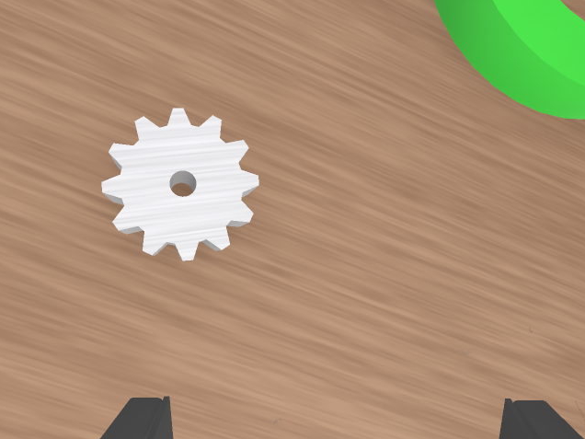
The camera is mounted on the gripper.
the spot at (x=545, y=163) depth estimate (centimetres)	17.9
the spot at (x=355, y=363) observed depth (centimetres)	15.8
the spot at (x=362, y=175)/the gear near (x=187, y=166) closer to camera	gear near (x=187, y=166)
